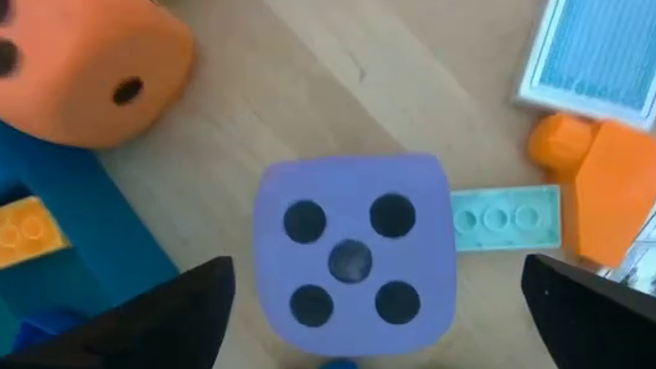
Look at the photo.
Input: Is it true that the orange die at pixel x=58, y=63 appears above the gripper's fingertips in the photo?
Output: Yep.
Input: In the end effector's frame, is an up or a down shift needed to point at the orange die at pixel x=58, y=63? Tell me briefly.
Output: Go up.
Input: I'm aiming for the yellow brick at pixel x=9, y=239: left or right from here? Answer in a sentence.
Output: To center on the yellow brick at pixel x=9, y=239, the arm must translate left.
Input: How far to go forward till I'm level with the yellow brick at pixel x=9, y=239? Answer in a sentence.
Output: The fingertips would draw even with the yellow brick at pixel x=9, y=239 after a forward move of 10.9 centimetres.
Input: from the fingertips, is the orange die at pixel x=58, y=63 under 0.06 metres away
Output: nope
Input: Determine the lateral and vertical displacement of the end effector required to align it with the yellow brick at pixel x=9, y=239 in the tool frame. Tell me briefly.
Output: You'd move 20.1 centimetres to the left and 4.3 centimetres down.
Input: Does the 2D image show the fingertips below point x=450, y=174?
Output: Yep.
